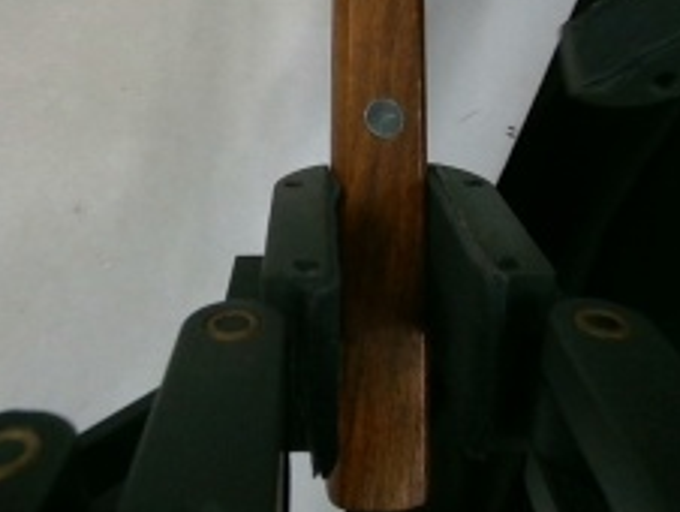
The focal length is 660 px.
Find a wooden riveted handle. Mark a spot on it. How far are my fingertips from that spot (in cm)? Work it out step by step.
Where the fingertips would meet: at (380, 218), depth ≈ 11.4 cm
Wooden riveted handle: at (380, 40), depth ≈ 8.7 cm
Ahead = object depth - fingertip depth = 8.7 - 11.4 = -2.7 cm
Right of the fingertips ≈ -0.2 cm
Down from the fingertips ≈ -2.5 cm
Total distance = √(ahead² + right² + down²) = √((-2.7)² + (-0.2)² + (-2.5)²) = 3.7 cm
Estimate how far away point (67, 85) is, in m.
0.150
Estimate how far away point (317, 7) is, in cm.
16.0
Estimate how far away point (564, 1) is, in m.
0.170
